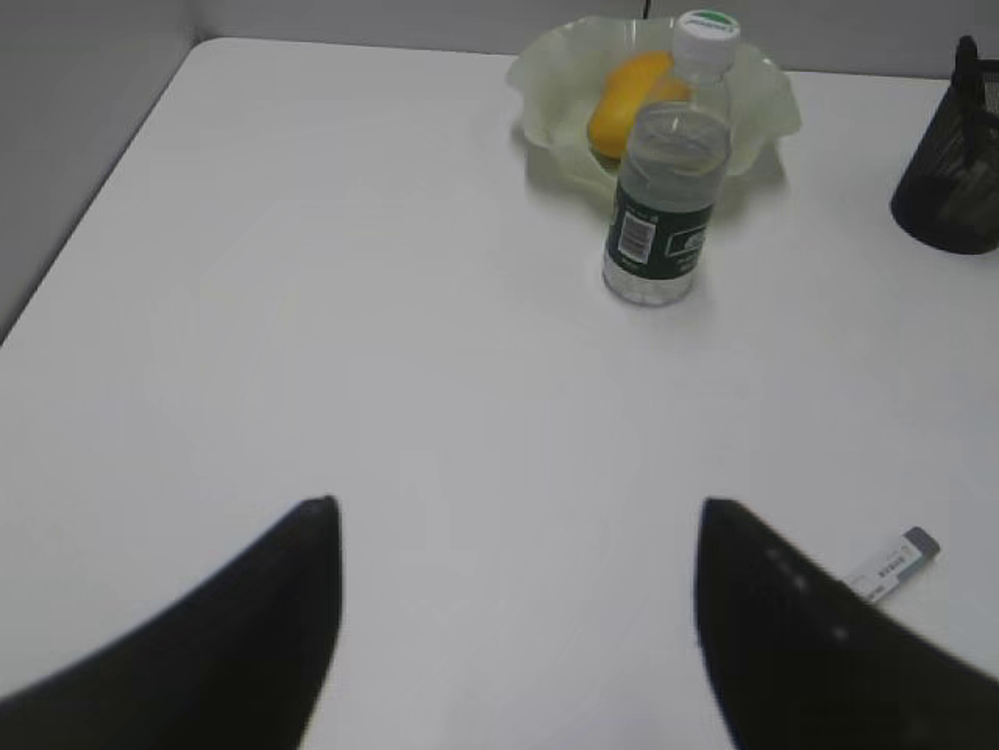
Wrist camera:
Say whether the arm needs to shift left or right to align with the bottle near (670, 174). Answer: right
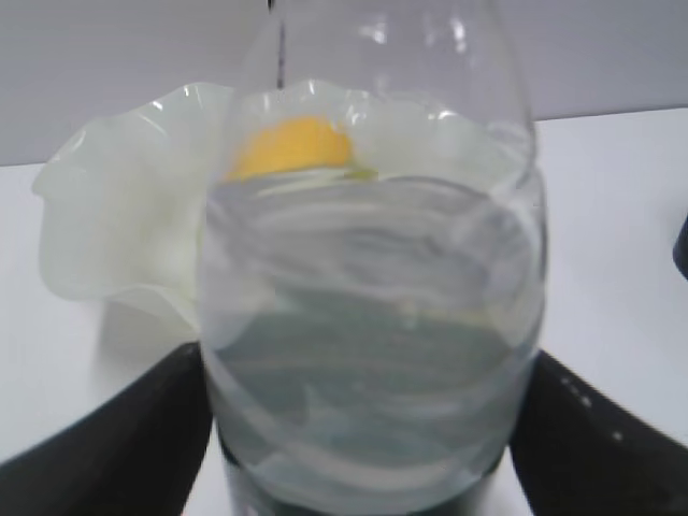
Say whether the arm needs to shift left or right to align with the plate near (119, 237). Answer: left
